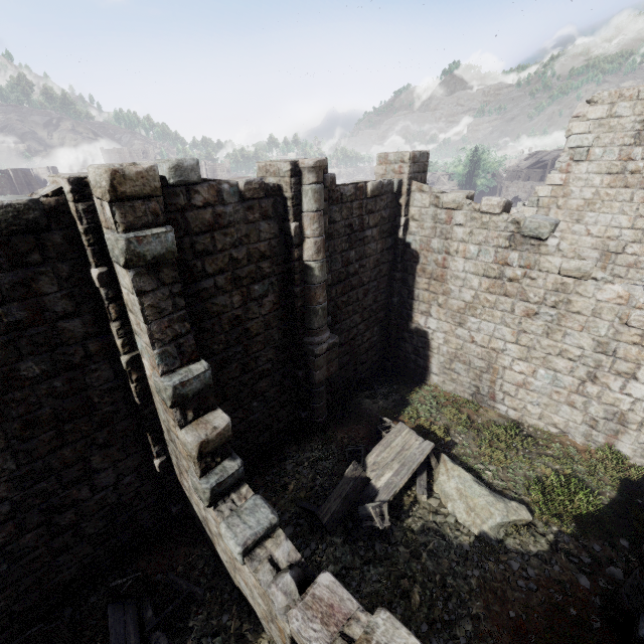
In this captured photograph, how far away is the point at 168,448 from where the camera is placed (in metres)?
7.17

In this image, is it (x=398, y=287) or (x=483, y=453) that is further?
(x=398, y=287)

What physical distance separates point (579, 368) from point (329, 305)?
738 centimetres

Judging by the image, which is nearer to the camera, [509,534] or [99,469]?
[99,469]

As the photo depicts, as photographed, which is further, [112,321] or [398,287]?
[398,287]

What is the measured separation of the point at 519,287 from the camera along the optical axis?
9508 millimetres

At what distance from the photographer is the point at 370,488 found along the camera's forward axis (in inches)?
336

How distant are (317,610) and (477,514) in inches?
199

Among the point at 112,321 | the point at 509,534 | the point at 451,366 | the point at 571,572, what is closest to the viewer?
the point at 112,321

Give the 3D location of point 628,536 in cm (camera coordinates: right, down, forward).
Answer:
(692, 486, 728)

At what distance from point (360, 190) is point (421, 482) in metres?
8.45

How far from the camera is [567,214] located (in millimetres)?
12203

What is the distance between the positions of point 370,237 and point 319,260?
302 cm

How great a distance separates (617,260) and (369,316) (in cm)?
893

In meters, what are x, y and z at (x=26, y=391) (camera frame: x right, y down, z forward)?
(-4.88, 1.16, 5.32)

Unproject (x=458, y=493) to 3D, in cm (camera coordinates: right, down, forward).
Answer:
(350, 440, 826)

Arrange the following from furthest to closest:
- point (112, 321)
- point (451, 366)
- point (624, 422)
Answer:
point (451, 366)
point (624, 422)
point (112, 321)

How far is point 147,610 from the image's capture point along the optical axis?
643cm

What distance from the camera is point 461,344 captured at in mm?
11430

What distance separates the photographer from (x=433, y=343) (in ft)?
40.2

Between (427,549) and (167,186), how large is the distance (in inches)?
370

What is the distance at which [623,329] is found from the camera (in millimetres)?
8188

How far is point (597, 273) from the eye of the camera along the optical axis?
8.18 metres
